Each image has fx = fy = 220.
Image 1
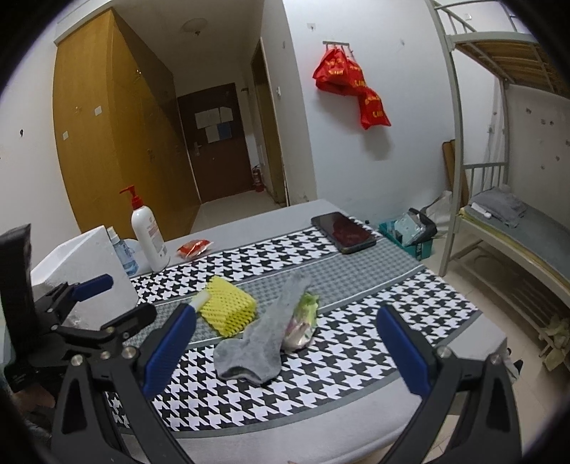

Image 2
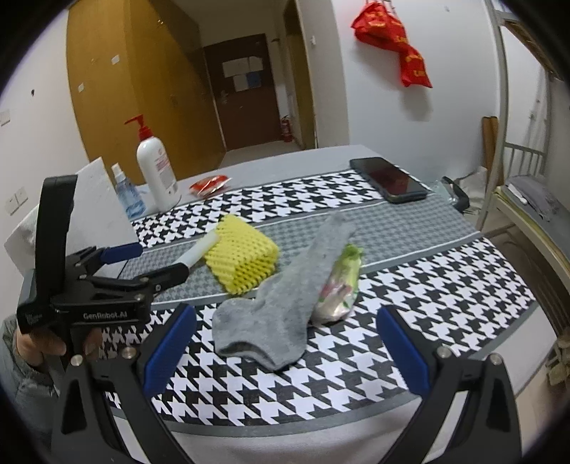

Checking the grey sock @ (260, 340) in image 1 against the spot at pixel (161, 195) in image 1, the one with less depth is the grey sock @ (260, 340) in image 1.
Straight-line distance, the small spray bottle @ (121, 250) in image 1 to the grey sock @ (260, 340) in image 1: 0.42 metres.
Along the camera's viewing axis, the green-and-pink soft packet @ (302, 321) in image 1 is 0.24 metres out.
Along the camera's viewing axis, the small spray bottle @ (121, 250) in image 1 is 0.41 metres out.
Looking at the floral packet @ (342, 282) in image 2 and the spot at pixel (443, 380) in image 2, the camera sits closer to the spot at pixel (443, 380) in image 2.
